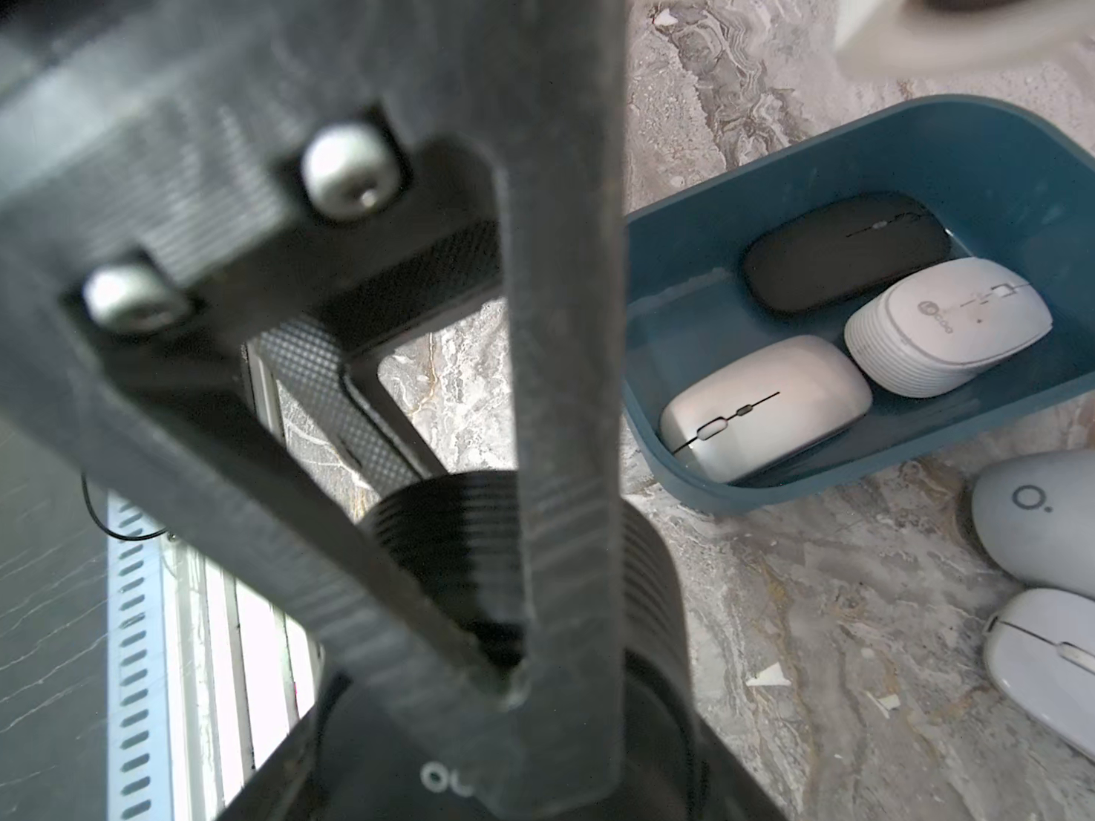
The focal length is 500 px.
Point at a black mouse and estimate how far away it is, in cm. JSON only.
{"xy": [845, 251], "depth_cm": 29.4}
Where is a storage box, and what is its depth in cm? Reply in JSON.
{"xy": [1069, 169], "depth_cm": 24.1}
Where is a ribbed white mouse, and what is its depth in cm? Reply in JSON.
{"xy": [954, 324], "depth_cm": 25.2}
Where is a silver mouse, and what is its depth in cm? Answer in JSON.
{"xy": [768, 400], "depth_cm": 26.4}
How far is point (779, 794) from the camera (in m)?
0.225
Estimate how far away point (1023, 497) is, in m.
0.230
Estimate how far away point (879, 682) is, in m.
0.233
